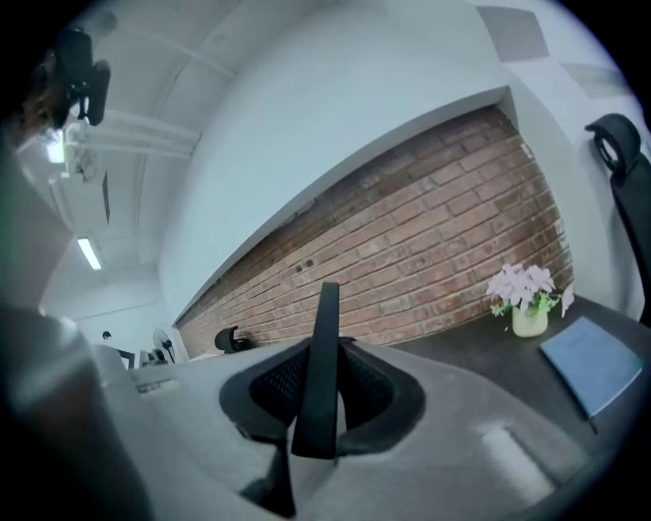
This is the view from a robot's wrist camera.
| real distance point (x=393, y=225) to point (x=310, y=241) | 36 cm |
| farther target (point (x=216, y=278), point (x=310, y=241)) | Point (x=216, y=278) |
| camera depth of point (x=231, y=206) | 75 cm |
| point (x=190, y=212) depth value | 109 cm |
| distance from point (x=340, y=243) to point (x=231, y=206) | 64 cm |
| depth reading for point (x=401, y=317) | 53 cm |
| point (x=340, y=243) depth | 63 cm |
